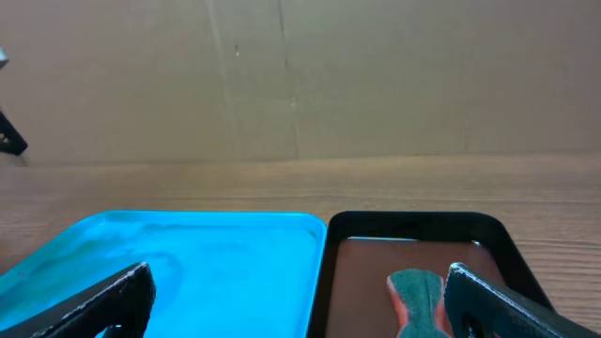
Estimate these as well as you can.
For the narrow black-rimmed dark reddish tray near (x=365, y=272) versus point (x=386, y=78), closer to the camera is the narrow black-rimmed dark reddish tray near (x=365, y=272).
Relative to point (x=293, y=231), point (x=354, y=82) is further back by 150 mm.
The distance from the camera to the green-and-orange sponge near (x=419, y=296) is 272 mm.
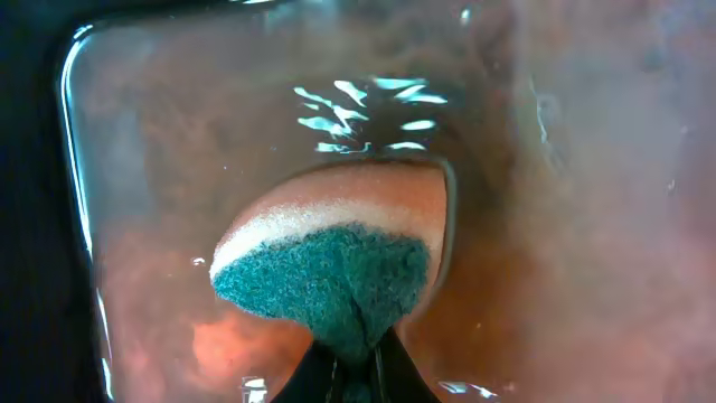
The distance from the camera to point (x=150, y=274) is 100 mm.
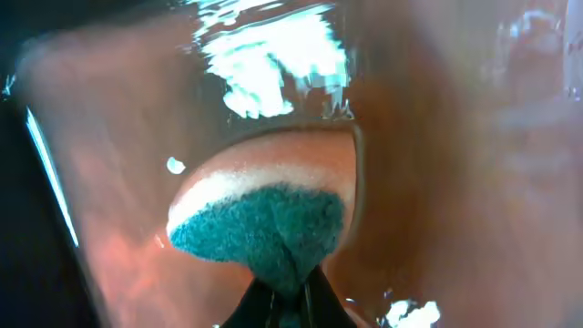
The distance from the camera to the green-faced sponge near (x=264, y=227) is 71 mm.
